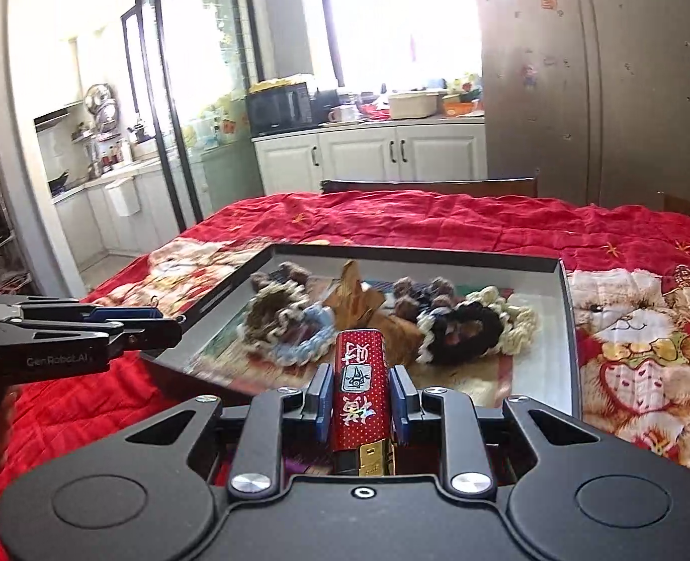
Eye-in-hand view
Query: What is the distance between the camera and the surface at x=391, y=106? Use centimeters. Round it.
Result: Roughly 177 centimeters
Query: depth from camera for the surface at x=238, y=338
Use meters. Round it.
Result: Roughly 0.33 meters
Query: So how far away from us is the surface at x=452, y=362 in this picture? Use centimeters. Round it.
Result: Roughly 26 centimeters
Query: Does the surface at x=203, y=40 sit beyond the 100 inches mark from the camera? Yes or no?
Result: No
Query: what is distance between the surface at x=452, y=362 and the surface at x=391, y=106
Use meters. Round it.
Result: Roughly 1.79 meters
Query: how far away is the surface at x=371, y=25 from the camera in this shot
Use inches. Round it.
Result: Roughly 75 inches
